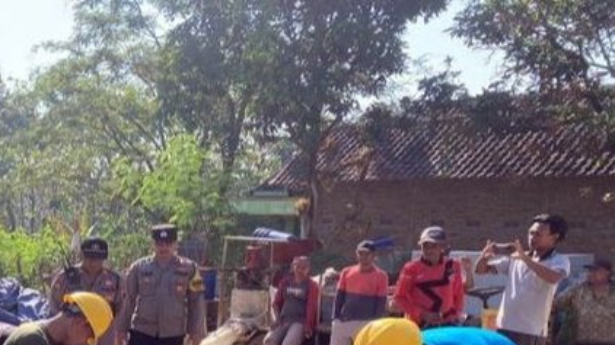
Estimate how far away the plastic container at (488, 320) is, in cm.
1046.1
